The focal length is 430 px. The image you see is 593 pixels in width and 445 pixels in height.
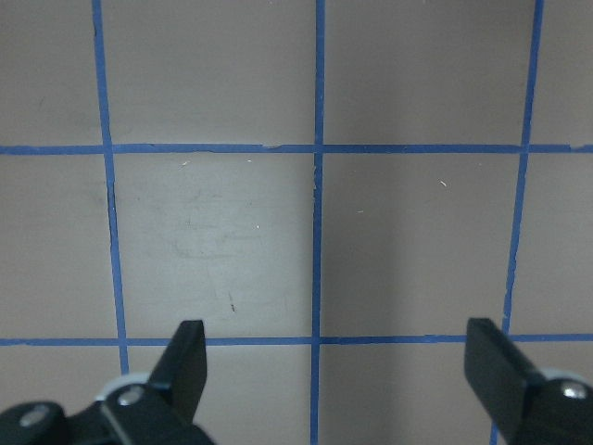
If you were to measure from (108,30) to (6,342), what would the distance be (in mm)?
395

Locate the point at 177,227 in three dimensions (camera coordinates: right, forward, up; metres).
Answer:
(-0.149, 0.510, -0.008)

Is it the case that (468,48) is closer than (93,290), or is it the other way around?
(468,48)

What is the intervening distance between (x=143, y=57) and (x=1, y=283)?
12.51 inches

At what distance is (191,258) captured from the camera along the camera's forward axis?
51.8 centimetres

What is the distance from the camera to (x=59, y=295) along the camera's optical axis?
1.714 feet

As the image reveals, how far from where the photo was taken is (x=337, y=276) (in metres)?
0.527

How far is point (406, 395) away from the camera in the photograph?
1.842ft

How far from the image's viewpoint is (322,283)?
52.9cm

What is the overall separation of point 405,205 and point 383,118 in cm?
10.5

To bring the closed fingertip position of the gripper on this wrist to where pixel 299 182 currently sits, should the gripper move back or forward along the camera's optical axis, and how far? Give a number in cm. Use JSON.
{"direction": "forward", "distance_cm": 34.5}

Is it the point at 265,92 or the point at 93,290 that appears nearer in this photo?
the point at 265,92

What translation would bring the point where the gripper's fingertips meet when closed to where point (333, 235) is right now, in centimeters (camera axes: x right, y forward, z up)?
(2.3, 35.8, 2.1)

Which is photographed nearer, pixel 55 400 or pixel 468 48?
pixel 468 48

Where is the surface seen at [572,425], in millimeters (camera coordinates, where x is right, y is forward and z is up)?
(53, 85, -41)

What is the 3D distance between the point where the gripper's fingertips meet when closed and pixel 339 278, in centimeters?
37.1

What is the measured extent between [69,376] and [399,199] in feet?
1.524

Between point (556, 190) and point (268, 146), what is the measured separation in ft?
1.131

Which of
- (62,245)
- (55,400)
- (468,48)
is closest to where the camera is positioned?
(468,48)

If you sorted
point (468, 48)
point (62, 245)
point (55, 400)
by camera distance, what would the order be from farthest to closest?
1. point (55, 400)
2. point (62, 245)
3. point (468, 48)

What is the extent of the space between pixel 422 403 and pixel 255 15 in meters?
0.514

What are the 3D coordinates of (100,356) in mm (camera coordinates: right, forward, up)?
(-254, 539, -169)

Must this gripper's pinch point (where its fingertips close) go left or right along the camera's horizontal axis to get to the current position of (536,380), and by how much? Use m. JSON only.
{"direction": "right", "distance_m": 0.046}

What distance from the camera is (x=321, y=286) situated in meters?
0.529

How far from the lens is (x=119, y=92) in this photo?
0.479 metres

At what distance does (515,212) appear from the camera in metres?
0.518

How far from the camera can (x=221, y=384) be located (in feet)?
1.808
